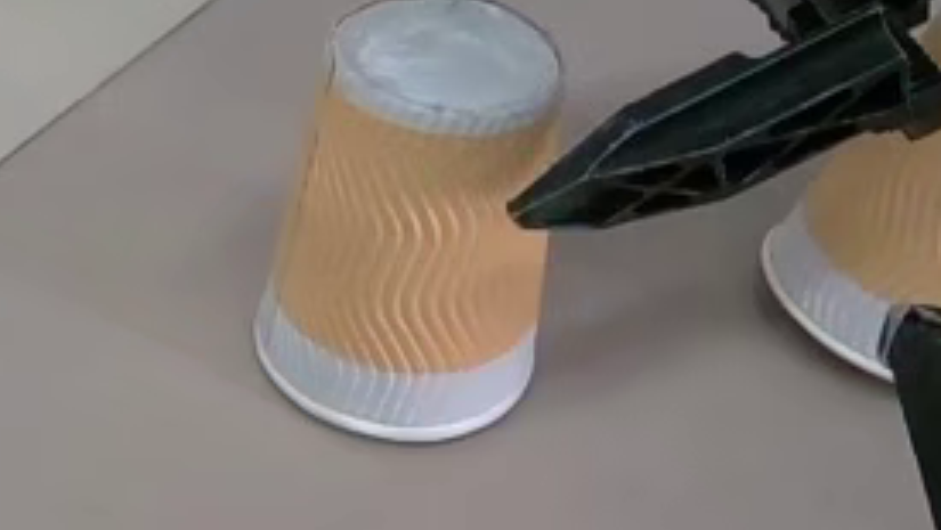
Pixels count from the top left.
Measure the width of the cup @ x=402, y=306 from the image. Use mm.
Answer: 55
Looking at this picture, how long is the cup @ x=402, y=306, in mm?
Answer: 102
